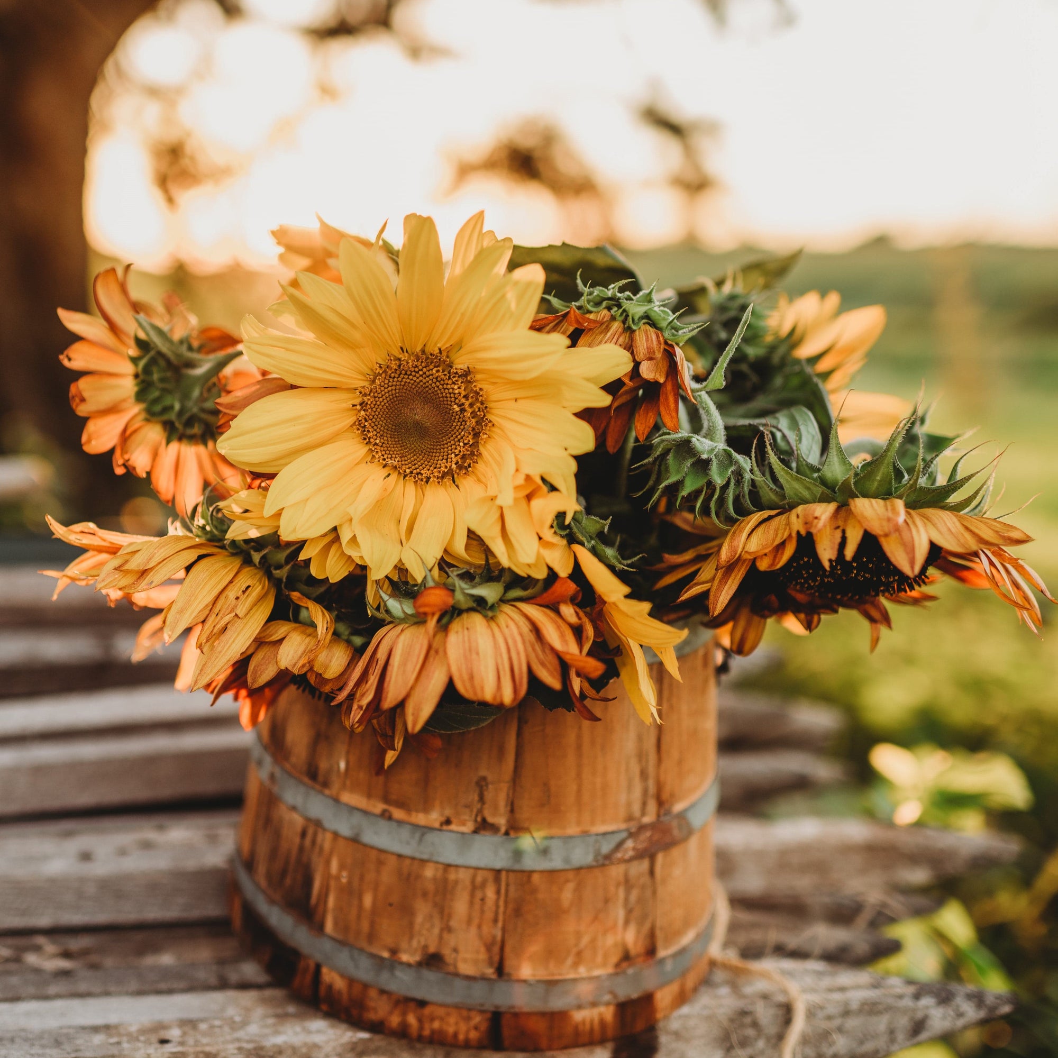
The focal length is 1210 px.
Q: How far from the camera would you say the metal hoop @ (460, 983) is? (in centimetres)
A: Its depth is about 58.2 cm.
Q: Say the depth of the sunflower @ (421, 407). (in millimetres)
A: 533 mm, roughly.
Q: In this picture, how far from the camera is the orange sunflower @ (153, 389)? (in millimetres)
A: 594 mm.
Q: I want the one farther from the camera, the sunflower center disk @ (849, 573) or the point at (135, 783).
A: My answer is the point at (135, 783).
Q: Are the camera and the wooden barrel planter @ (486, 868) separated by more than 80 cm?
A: no
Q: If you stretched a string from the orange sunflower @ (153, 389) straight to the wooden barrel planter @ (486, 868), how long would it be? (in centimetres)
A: The distance is about 28.3 cm.
